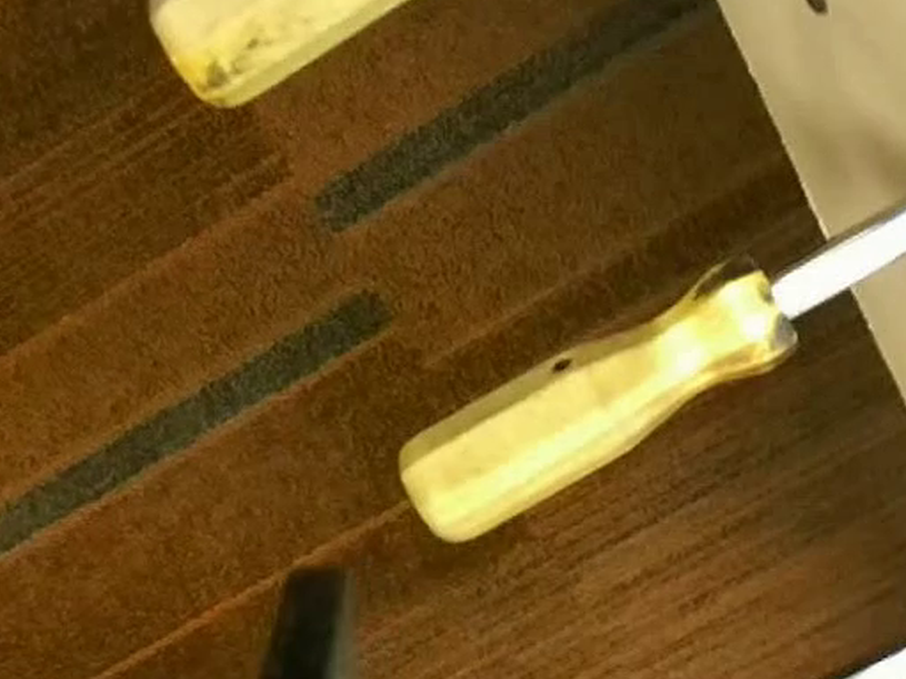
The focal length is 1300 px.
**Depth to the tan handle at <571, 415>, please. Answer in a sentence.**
Seen from the camera, the tan handle at <571, 415> lies at a depth of 39.0 centimeters.

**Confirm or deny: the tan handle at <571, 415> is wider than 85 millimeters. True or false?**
false

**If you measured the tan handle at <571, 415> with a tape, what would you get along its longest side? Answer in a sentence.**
The maximum extent of the tan handle at <571, 415> is roughly 12.3 centimeters.

